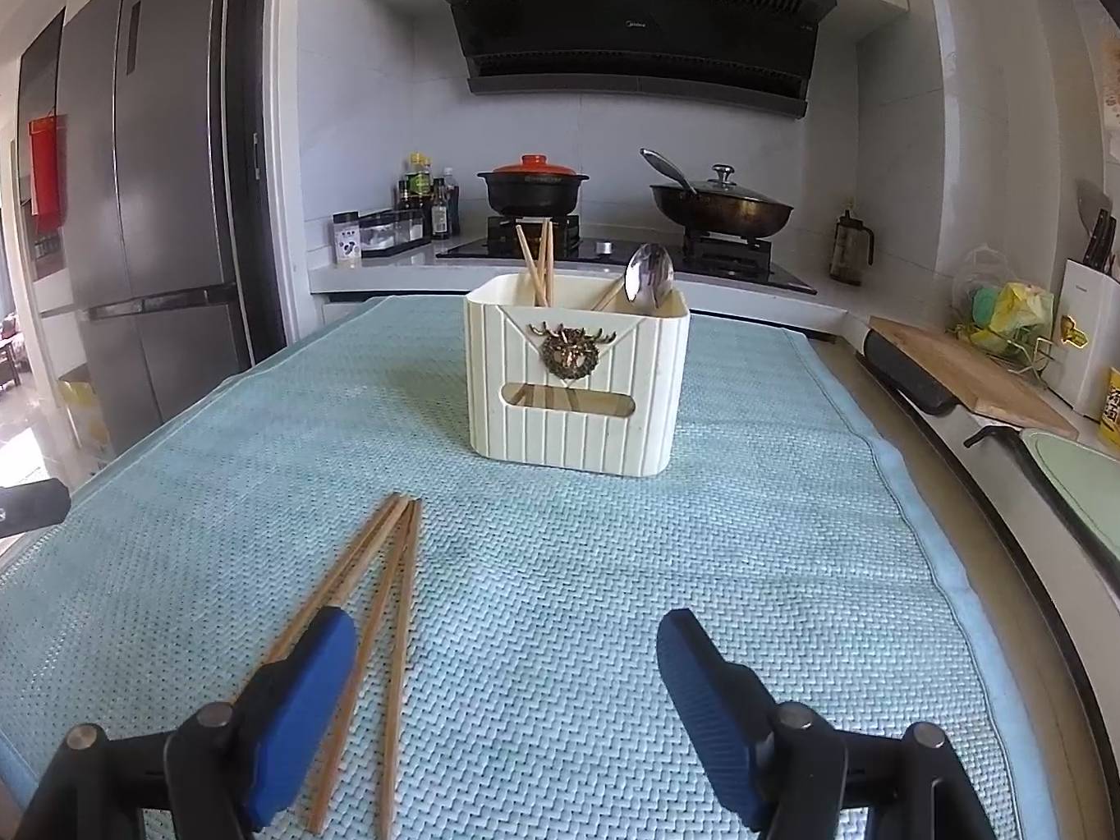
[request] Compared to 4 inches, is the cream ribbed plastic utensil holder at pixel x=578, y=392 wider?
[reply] yep
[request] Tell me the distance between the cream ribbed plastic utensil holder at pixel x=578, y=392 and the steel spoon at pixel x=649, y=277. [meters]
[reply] ~0.136 meters
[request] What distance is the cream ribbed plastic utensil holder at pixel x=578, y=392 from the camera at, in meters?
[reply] ~0.349 meters
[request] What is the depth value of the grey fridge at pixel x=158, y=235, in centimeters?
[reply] ~90.2 centimeters
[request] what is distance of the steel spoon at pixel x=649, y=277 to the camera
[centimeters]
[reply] ~39.0 centimeters
